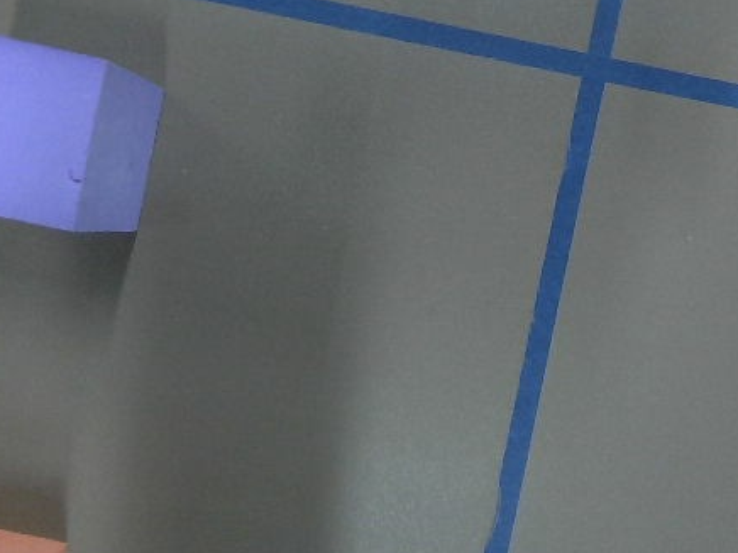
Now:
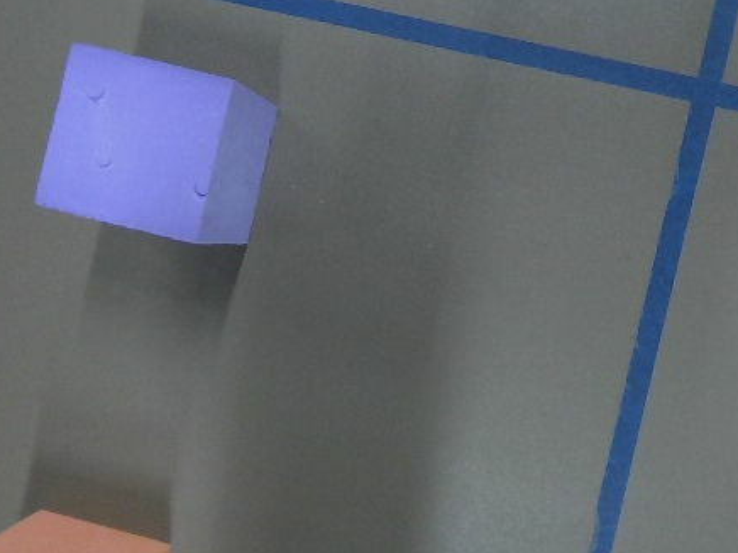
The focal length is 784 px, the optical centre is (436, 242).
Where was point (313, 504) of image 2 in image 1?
[215, 494]
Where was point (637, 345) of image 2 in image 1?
[534, 320]
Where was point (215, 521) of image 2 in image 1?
[113, 516]
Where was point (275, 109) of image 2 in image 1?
[160, 90]
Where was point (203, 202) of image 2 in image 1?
[79, 188]
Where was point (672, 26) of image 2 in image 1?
[561, 2]
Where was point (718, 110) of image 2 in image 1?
[608, 85]
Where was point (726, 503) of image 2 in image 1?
[625, 471]
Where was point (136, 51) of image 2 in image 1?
[7, 32]
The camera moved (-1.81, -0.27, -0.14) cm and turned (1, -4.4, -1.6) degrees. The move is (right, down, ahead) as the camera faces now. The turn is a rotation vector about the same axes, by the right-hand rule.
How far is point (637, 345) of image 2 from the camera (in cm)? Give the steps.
Match in image 1: (534, 320)
Lens distortion: small
With the camera's turn undone = (534, 320) rotated by (-1, 4.4, 1.6) degrees = (594, 339)
Shift in x = 594 - 637 = -43 px
Pixels from centre = 594 - 436 = 158 px
Depth = (focal length * move right - pixels from centre * move ahead) / shift = (784 * (-1.81) - 158 * (-0.14)) / (-43) = (-1419.04 - (-22.12)) / (-43) = -1396.92 / (-43) = 32.5 cm
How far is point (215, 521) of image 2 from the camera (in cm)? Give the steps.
Match in image 1: (113, 516)
Lens distortion: small
With the camera's turn undone = (113, 516) rotated by (-1, 4.4, 1.6) degrees = (172, 515)
Shift in x = 172 - 215 = -43 px
Pixels from centre = 172 - 436 = -264 px
Depth = (focal length * move right - pixels from centre * move ahead) / shift = (784 * (-1.81) - (-264) * (-0.14)) / (-43) = (-1419.04 - 36.96) / (-43) = -1456 / (-43) = 33.9 cm
